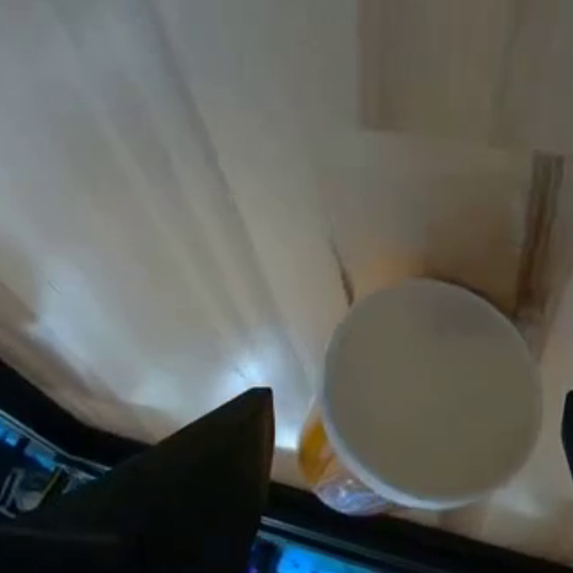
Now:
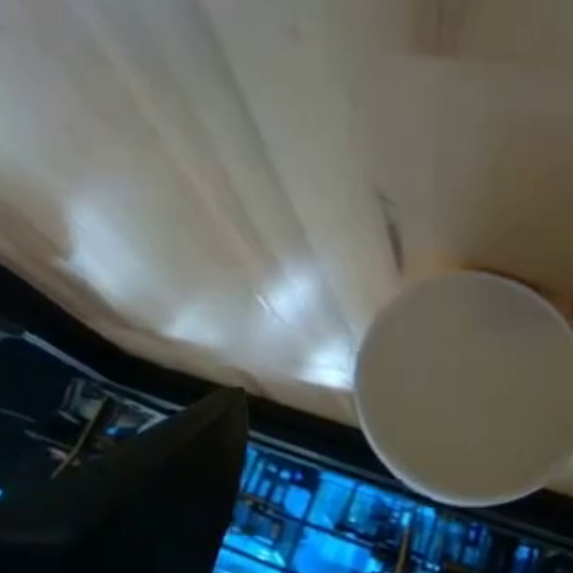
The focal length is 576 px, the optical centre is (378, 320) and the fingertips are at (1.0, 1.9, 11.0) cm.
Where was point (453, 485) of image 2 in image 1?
[420, 485]
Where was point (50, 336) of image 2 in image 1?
[9, 405]
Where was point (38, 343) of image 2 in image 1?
out of view
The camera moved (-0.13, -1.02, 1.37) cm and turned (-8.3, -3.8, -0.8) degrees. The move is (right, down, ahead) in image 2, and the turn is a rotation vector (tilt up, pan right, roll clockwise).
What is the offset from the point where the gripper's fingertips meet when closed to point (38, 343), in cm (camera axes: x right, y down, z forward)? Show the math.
Match in image 1: out of view, so can't triangulate
Estimated depth ~ 29.4 cm
Right of the camera = (x - centre x) * depth / focal length = (38 - 378) * 29.4 / 576 = -17.4 cm
Down from the camera = (y - centre y) * depth / focal length = (343 - 320) * 29.4 / 576 = 1.2 cm
Offset = (right, down, depth) - fingertips = (-17.4, 1.2, 29.4) - (1.0, 1.9, 11.0) = (-18.4, -0.7, 18.4) cm
Between the fingers? no
